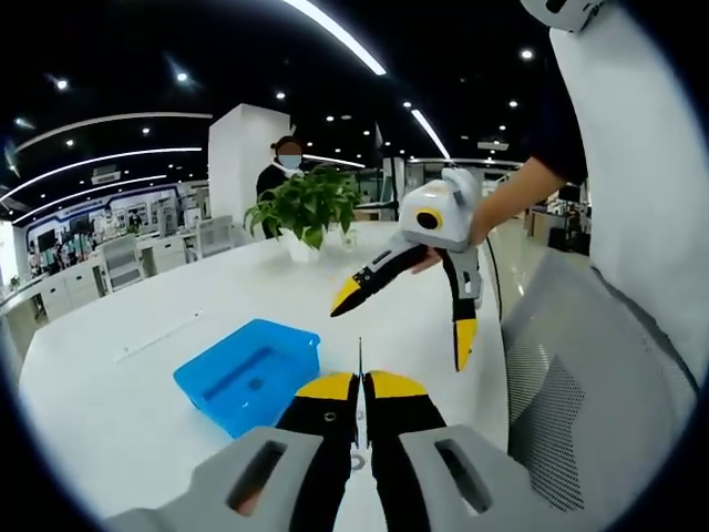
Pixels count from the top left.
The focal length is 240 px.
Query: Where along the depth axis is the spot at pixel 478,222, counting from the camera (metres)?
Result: 0.267 meters
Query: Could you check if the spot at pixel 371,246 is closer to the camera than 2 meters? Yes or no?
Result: Yes
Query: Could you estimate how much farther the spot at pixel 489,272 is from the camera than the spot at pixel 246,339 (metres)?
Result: 0.333 meters
